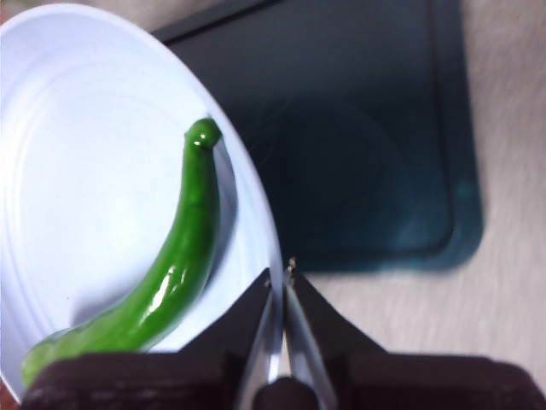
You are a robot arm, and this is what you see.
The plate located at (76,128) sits 17 centimetres from the camera.
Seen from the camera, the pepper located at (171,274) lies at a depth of 15 centimetres.
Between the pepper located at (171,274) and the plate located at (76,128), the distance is 8 centimetres.
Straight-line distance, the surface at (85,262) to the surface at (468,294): 18 centimetres.
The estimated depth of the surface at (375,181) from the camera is 20 centimetres.
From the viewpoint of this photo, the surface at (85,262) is 19 centimetres away.
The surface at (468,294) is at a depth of 19 centimetres.
